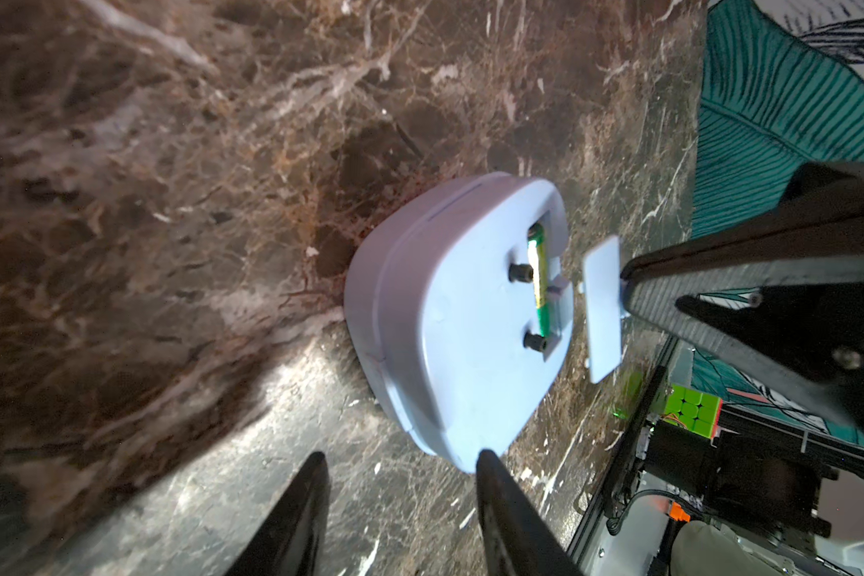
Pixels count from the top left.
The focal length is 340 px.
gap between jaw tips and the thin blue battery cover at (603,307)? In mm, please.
83 mm.

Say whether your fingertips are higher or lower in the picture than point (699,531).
Higher.

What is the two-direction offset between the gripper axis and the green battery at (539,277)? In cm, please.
5.0 cm to the right / 3.3 cm up.

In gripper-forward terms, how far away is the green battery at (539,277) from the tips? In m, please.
0.046 m.

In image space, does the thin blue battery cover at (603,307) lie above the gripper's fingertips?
Yes.

